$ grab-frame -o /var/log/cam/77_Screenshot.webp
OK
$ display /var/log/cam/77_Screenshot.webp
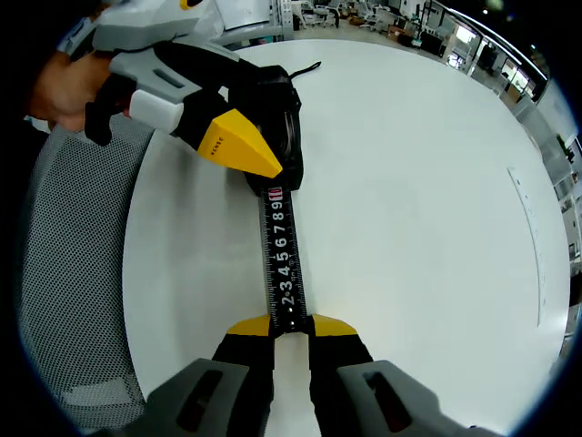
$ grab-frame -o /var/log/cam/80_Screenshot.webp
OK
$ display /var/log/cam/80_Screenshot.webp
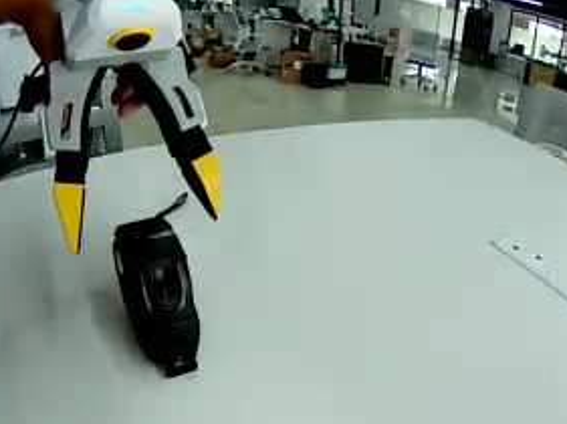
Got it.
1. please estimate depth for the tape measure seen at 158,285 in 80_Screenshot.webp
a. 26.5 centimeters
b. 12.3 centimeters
a. 26.5 centimeters
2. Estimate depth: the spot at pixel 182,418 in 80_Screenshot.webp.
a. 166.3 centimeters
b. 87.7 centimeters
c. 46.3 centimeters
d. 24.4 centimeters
d. 24.4 centimeters
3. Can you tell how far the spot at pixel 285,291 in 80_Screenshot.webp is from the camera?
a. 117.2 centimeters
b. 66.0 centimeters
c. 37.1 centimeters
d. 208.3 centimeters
c. 37.1 centimeters
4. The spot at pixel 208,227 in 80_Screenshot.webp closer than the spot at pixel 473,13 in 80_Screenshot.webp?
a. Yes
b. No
a. Yes
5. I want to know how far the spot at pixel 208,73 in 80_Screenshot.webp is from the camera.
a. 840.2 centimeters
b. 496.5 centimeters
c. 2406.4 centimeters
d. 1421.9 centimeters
b. 496.5 centimeters
